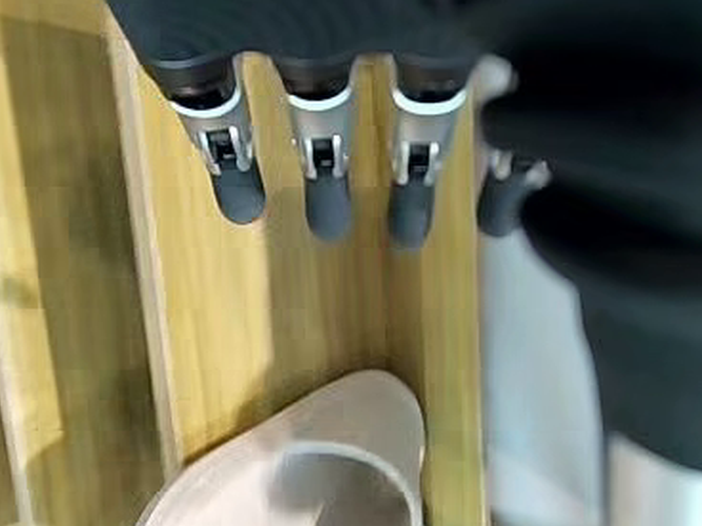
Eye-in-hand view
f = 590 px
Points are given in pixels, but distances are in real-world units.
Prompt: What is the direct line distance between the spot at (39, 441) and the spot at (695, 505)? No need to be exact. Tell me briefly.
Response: Straight line: 47 cm.

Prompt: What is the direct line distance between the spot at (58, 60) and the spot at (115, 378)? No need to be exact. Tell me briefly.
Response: Straight line: 24 cm.

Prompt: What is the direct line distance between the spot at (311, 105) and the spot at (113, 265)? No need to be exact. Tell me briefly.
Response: Straight line: 38 cm.

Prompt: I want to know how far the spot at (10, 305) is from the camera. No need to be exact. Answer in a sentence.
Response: I'd say 43 cm.

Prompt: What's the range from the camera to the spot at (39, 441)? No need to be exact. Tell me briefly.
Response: Depth: 44 cm.

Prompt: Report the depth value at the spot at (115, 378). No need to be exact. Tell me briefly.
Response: Close to 48 cm.

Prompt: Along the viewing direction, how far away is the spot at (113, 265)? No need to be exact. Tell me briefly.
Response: 49 cm from the camera.

